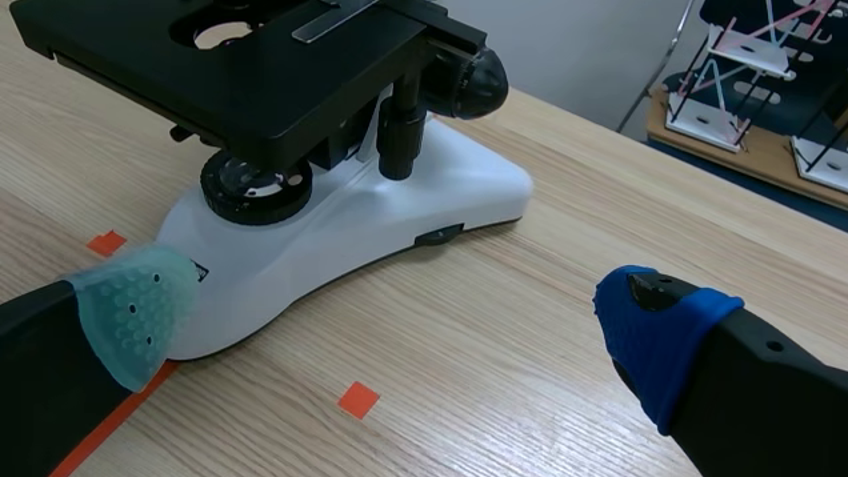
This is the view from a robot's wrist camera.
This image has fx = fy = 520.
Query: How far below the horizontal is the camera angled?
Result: 48 degrees.
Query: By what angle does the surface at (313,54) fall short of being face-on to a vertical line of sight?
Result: 1 degree.
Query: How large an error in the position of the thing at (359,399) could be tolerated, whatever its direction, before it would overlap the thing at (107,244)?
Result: 8 inches.
